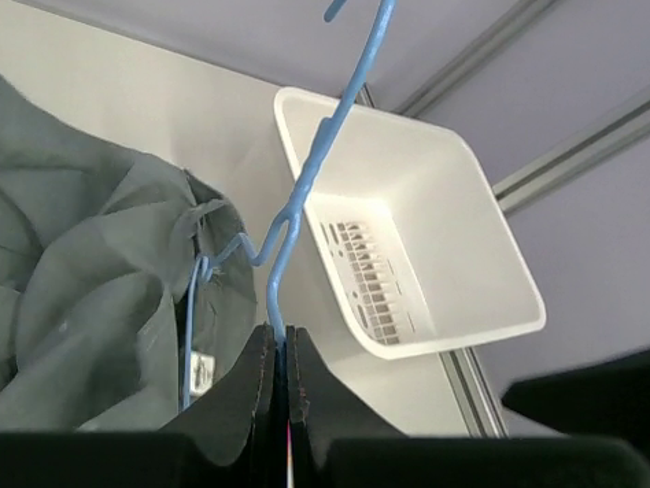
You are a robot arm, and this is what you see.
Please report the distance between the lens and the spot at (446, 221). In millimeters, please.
744mm

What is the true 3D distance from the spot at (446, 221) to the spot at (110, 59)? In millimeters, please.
475mm

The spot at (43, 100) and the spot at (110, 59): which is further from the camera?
the spot at (110, 59)

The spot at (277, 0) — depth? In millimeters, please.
713mm

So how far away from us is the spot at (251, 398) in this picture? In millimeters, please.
92mm

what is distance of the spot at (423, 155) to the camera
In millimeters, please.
736mm

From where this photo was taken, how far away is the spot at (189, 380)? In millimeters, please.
413mm

